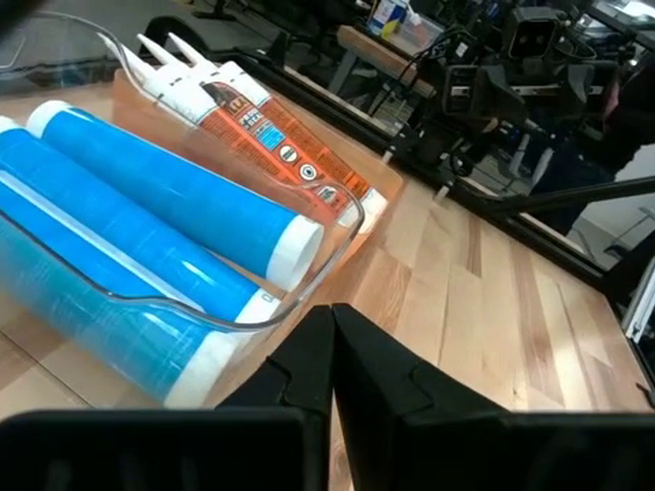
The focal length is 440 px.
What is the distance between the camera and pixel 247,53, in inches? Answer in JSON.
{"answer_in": 30.0}
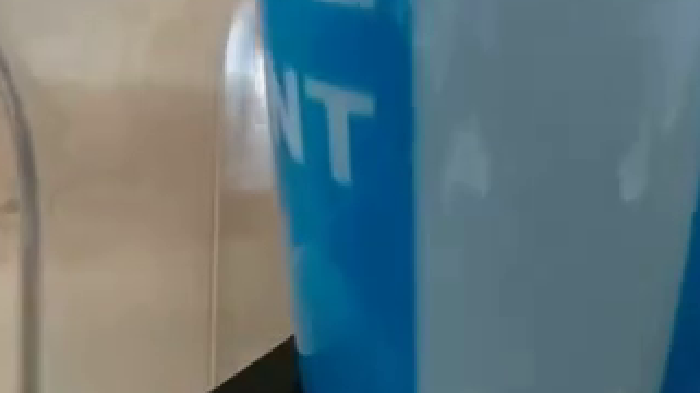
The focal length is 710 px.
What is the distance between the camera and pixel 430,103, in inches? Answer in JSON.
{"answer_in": 2.3}
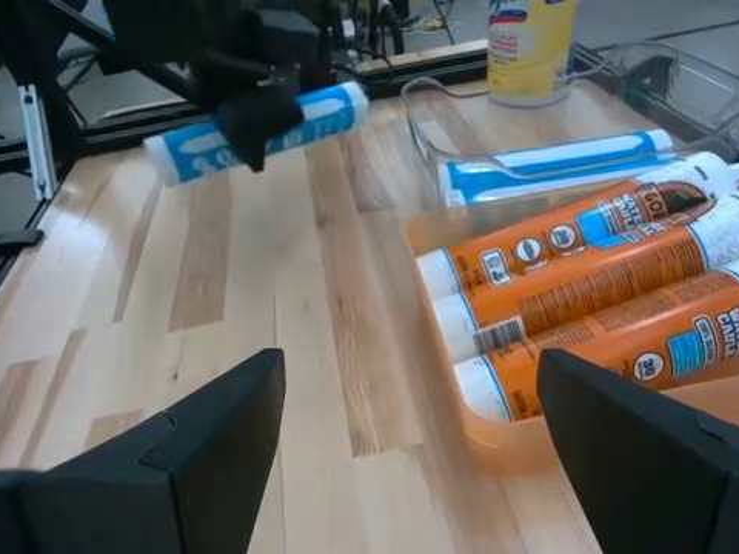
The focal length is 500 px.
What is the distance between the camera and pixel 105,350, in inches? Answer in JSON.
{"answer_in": 16.0}
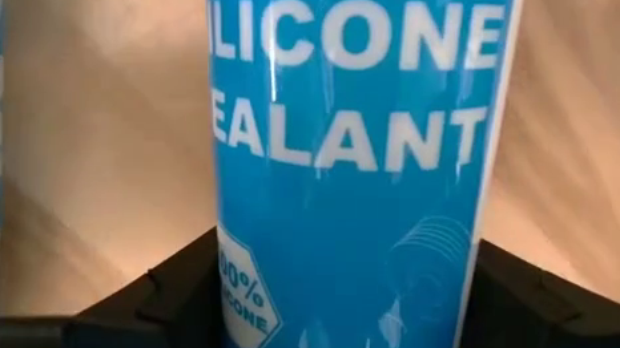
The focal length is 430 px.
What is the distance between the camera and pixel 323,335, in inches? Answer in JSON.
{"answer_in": 2.6}
